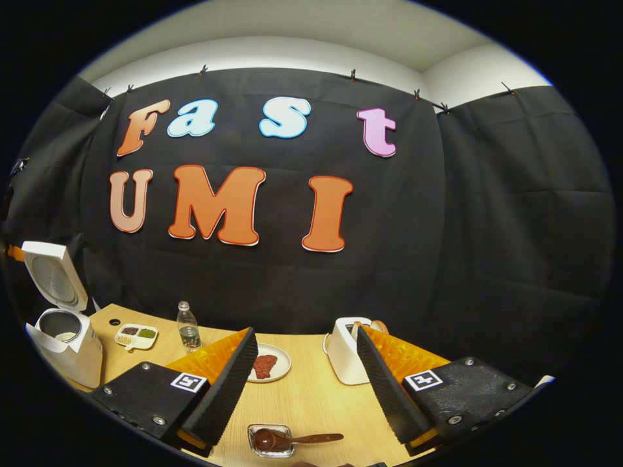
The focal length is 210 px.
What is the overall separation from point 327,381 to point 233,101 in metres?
1.162

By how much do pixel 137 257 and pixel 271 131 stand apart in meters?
0.827

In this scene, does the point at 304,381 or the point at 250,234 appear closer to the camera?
the point at 304,381

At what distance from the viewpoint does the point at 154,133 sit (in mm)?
612

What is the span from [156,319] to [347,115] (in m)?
1.259

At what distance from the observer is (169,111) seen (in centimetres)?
60.6

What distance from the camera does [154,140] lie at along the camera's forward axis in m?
0.617

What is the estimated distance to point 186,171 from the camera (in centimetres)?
66.2

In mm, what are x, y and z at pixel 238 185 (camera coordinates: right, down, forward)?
(-259, -194, 697)

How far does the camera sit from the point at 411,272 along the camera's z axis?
81.2 cm

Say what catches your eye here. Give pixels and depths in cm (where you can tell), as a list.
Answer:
- rice cooker (67, 344)
- small glass dish (261, 430)
- wooden spoon (297, 439)
- desk (310, 402)
- bottle (187, 326): 45.2 cm
- plate (280, 370): 47.2 cm

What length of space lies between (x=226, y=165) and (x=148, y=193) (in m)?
0.368

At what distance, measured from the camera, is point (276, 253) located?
0.737m

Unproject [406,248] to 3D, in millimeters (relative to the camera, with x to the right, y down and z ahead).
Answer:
(396, 67, 807)

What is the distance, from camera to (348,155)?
0.746m

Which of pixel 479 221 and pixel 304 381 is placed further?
pixel 479 221

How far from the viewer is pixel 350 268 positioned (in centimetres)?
78.0
